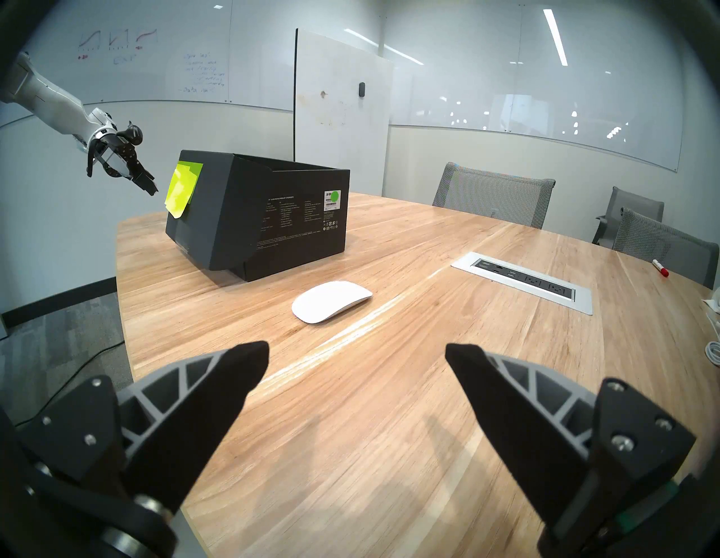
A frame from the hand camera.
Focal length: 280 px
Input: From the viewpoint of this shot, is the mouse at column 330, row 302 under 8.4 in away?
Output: nope
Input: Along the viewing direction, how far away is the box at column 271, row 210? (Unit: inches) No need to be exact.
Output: I'd say 15 in.
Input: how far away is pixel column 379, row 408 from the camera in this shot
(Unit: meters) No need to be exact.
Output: 0.22 m, roughly.
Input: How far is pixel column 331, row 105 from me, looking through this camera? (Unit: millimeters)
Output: It's roughly 2166 mm from the lens.
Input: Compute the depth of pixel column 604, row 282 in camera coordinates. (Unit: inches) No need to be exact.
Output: Maybe 20 in.
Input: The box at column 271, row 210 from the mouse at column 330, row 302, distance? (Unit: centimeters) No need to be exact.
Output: Close to 17 cm.
